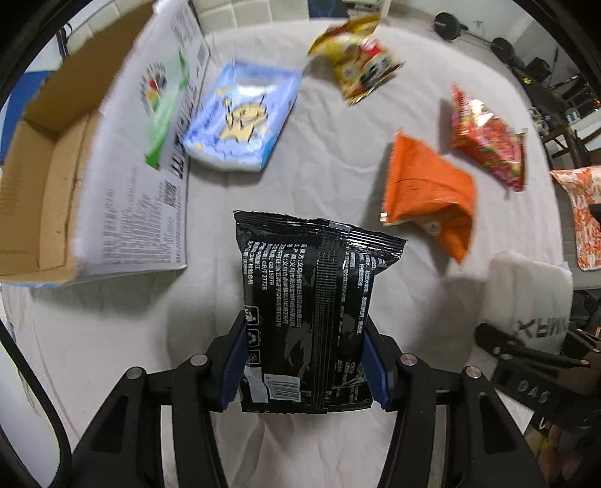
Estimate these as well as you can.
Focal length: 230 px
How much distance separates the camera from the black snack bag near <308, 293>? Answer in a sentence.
The black snack bag near <308, 293> sits about 9.7cm away.
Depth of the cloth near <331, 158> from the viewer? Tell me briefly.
Somewhere near 16.3cm.
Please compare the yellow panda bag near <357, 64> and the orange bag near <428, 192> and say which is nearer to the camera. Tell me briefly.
the orange bag
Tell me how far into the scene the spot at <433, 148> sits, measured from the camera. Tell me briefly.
16.1cm.
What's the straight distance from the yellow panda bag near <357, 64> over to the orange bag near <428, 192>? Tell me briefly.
Roughly 13.2cm in a straight line.
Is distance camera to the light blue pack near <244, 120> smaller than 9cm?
No.
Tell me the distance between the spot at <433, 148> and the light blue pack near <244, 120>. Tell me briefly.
~15.7cm
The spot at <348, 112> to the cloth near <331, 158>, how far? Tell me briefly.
Somewhere around 4.9cm.
